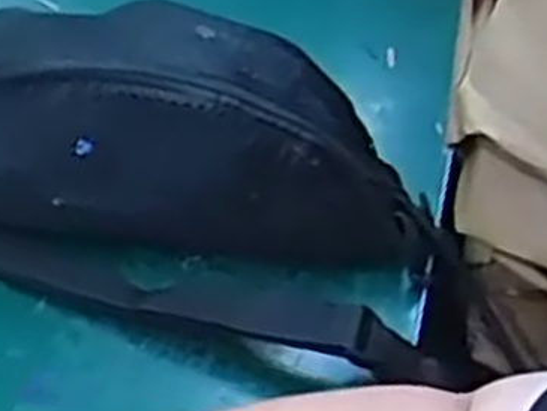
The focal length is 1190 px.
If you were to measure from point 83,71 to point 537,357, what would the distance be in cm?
26.3

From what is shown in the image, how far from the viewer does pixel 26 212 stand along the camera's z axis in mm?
572

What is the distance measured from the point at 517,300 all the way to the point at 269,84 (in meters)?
0.161

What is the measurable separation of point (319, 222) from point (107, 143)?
0.358 feet

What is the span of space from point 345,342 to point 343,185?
82 millimetres

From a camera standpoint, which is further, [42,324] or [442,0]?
[442,0]

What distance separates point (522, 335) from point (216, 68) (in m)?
0.202

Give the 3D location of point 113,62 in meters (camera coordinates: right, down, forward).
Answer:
(-0.072, -0.065, 0.536)

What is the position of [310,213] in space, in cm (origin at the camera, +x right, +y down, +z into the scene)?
(1.8, 0.4, 57.3)

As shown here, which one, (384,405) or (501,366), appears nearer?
(384,405)

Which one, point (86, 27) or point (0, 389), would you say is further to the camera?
point (86, 27)

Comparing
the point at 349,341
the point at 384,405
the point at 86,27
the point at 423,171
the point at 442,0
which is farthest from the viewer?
the point at 442,0

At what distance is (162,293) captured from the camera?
562 mm

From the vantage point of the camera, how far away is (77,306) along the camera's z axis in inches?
21.72

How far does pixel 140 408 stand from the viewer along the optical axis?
0.526 meters

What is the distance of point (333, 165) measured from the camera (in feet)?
1.830

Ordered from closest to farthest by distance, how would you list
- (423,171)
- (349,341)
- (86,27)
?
(349,341), (86,27), (423,171)

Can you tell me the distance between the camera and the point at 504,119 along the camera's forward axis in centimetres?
52.9

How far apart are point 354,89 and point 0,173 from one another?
224mm

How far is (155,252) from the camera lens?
57.8cm

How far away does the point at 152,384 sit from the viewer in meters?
0.536

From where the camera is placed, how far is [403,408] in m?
0.450

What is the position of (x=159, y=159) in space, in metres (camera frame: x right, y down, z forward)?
(-0.053, -0.021, 0.554)
